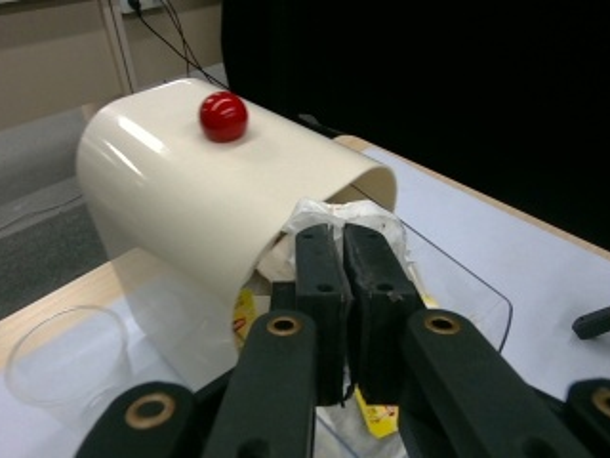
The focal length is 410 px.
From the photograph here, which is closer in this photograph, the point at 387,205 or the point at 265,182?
the point at 265,182

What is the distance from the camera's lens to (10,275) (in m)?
1.29

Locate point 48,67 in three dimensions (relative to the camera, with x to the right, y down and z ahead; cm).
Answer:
(-86.0, -54.1, 136.4)

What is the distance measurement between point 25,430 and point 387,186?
321mm

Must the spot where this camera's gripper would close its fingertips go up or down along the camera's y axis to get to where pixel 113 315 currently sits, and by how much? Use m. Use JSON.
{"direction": "down", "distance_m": 0.052}

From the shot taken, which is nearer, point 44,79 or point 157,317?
point 157,317

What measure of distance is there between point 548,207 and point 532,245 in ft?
1.76

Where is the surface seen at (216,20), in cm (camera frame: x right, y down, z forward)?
(-36.5, -85.9, 168.5)

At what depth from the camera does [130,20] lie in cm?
148.0

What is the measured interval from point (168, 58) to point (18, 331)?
4.909 ft

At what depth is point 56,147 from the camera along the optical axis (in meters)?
1.88

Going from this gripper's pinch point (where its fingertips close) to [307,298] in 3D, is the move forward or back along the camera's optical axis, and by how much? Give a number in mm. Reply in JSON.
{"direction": "back", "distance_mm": 34}

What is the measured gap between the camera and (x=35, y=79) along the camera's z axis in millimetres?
1350

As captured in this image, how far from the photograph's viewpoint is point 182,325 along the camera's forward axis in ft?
0.80

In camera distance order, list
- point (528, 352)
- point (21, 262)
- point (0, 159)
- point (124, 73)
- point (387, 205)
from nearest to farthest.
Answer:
point (387, 205) < point (528, 352) < point (21, 262) < point (124, 73) < point (0, 159)

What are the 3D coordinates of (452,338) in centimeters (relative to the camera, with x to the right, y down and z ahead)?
(2.4, 1.8, 6.8)

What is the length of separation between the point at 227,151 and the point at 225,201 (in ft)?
0.12

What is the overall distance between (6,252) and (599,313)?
5.260 feet

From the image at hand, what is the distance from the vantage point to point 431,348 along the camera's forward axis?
66 mm

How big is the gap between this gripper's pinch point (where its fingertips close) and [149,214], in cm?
13.0

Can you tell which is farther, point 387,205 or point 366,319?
point 387,205

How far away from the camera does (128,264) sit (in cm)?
26.5

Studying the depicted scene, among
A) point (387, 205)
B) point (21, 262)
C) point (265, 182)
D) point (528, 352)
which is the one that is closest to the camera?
point (265, 182)

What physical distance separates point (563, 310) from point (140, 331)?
0.41 m

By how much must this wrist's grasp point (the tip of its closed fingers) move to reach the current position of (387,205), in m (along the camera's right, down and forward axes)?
(0.041, -0.021, 0.140)

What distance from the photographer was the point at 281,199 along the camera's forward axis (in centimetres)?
18.2

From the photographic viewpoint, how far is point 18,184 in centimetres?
166.0
